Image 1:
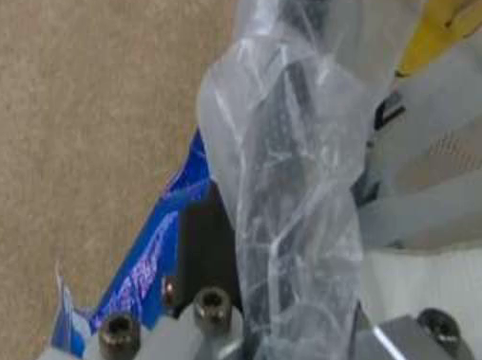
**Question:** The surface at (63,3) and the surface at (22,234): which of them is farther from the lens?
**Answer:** the surface at (63,3)

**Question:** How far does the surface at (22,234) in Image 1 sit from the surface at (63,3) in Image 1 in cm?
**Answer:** approximately 23.9 cm

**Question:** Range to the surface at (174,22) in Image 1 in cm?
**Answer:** approximately 58.4 cm

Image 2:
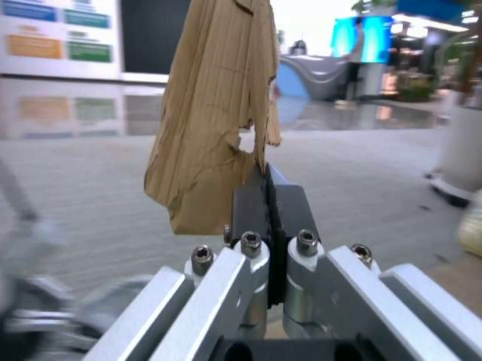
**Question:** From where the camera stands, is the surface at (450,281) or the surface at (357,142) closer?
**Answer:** the surface at (450,281)

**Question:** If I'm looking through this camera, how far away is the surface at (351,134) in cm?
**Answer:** approximately 333.5 cm

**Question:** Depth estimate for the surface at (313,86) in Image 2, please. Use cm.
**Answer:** approximately 498.4 cm

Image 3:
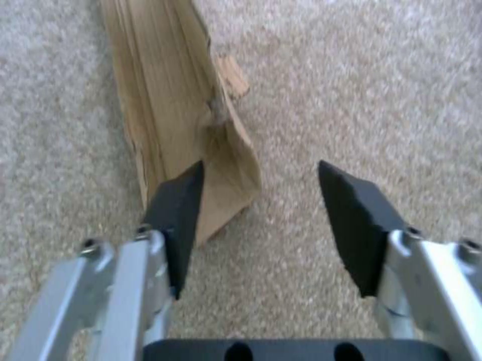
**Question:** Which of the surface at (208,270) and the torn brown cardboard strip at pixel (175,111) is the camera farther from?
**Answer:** the torn brown cardboard strip at pixel (175,111)

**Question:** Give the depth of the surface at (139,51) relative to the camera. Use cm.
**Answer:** approximately 17.0 cm

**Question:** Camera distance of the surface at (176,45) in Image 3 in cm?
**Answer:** approximately 17.4 cm

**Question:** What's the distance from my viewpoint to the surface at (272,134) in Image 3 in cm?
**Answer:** approximately 16.3 cm

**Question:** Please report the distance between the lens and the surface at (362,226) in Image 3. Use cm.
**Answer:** approximately 8.2 cm

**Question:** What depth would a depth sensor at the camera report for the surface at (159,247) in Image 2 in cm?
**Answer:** approximately 106.7 cm

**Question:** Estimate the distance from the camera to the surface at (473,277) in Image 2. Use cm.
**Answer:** approximately 102.9 cm

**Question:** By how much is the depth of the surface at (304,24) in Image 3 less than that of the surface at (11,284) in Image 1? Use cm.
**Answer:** 22.3 cm

